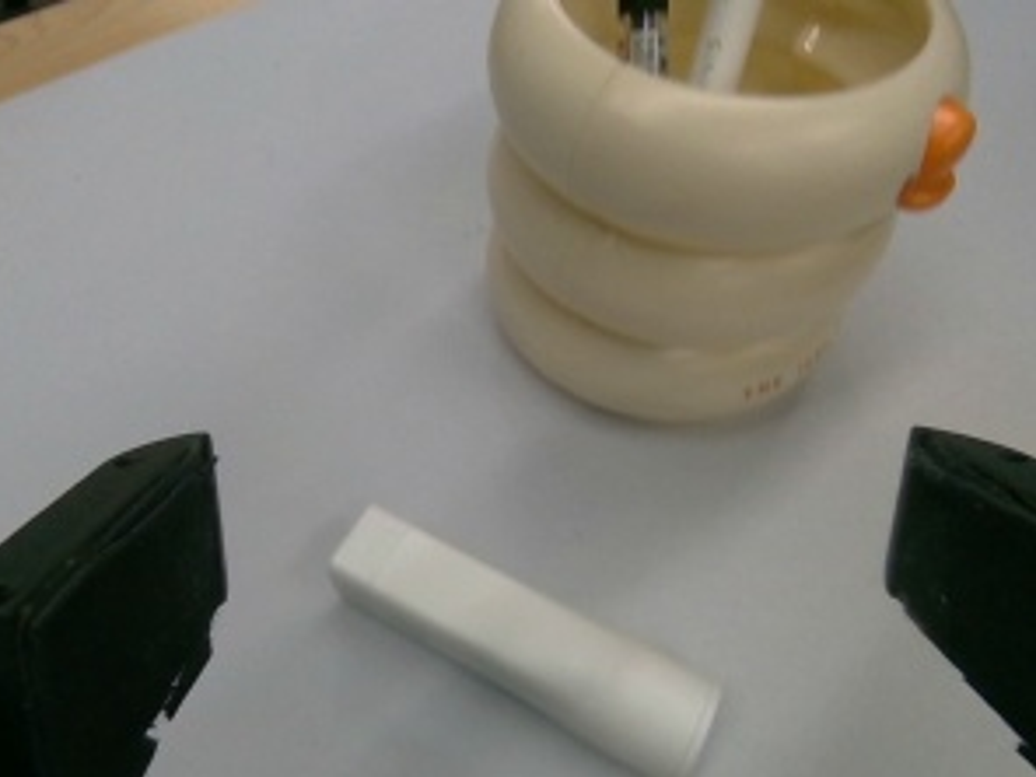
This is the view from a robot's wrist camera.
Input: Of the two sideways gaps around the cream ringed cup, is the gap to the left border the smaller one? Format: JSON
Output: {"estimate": "no"}
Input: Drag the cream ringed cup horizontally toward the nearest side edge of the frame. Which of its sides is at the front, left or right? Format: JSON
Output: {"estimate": "right"}
